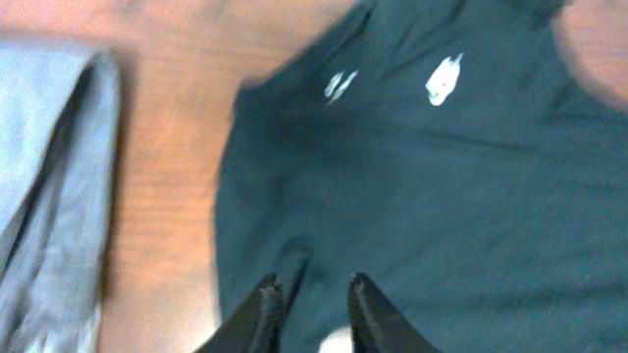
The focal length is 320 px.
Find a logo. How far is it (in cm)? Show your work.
Location: (444, 79)
Endpoints: (436, 71), (455, 84)
Size in the image = sqrt((455 - 436)^2 + (84 - 71)^2) = 23 px
Actual size ≈ 2.4 cm
Distance = focal length * actual size / size in the image = 320 * 2.4 / 23 = 33.4 cm
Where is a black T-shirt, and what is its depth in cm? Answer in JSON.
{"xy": [424, 168], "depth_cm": 30.0}
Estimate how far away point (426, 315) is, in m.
0.27
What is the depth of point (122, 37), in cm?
29.6
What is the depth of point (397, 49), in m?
0.32
